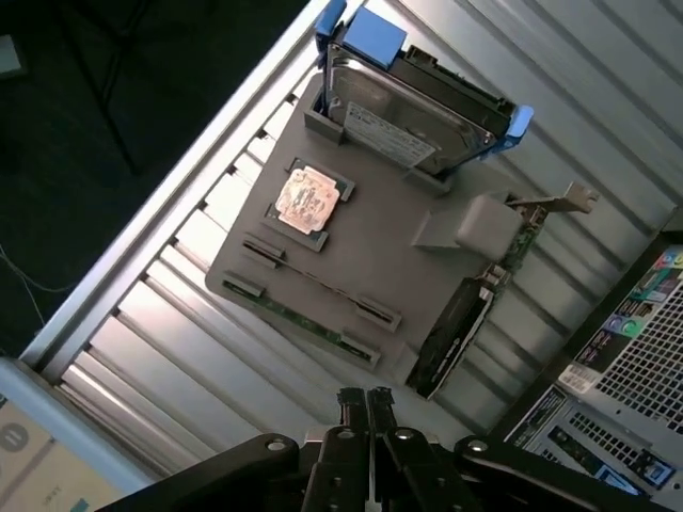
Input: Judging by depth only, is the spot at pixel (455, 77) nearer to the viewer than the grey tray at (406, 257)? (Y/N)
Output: Y
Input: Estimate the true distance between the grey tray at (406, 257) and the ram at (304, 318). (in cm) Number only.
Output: 10.1
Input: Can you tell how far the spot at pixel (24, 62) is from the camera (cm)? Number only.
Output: 115.0
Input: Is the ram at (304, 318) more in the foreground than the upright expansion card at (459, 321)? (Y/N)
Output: N
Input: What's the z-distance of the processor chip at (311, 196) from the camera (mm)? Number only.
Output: 342
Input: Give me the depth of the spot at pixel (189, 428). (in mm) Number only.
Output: 371
